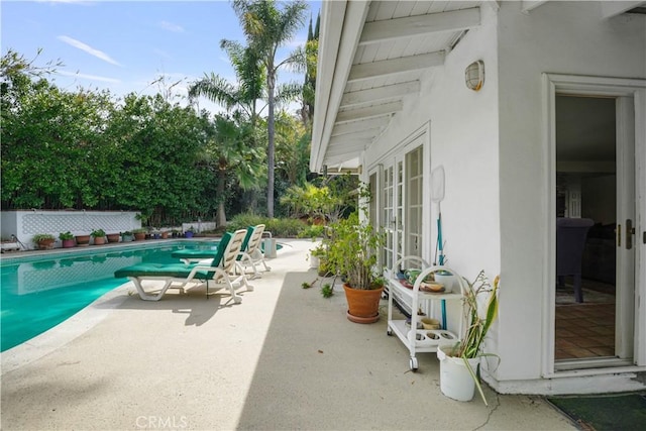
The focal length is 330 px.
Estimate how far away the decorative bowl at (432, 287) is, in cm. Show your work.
Edges: (419, 287), (444, 288)
Physical span ≈ 21.6 cm
Span in the image = √((444 - 419)² + (288 - 287)²) = 25 px
Distance from the camera = focal length × physical span / span in the image = 330 × 21.6 / 25 = 285.1 cm
